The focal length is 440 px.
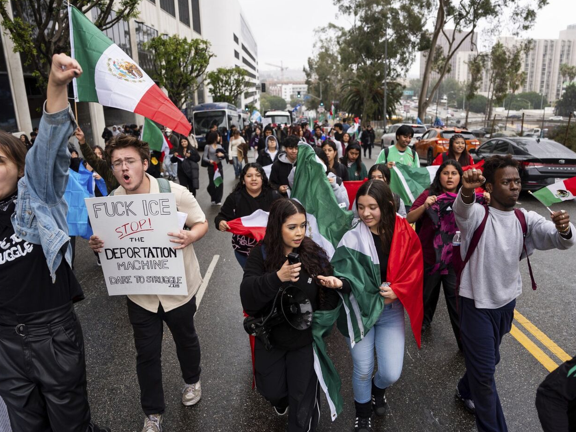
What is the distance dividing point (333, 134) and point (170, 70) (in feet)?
42.8

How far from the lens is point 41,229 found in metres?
2.15

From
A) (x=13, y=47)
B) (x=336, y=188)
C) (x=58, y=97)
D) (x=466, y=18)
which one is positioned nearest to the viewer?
(x=58, y=97)

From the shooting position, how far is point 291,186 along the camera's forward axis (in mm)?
4920

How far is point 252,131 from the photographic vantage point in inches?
1243

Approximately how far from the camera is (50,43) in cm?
1271

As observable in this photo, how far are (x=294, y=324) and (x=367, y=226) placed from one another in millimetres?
899

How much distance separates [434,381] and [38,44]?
13.9 meters

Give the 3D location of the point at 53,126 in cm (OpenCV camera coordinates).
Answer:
(-110, -42, 206)

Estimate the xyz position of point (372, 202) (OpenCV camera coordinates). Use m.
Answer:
(0.58, -0.09, 3.04)

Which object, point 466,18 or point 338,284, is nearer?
point 338,284

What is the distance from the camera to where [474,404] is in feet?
9.43

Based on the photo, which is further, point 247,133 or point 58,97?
point 247,133

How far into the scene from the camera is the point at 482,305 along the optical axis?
2.84 m

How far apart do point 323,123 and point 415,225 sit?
92.8ft

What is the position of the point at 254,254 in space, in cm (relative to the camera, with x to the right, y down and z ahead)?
(-22, 25, 289)

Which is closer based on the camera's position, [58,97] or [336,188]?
[58,97]

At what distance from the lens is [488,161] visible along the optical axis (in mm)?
3055

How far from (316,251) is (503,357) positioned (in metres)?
2.35

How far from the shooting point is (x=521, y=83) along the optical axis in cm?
4507

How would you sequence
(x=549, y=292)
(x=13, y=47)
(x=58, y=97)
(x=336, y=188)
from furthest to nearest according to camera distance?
(x=13, y=47), (x=549, y=292), (x=336, y=188), (x=58, y=97)

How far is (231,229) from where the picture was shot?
4175mm

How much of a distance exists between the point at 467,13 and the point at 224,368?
3149 centimetres
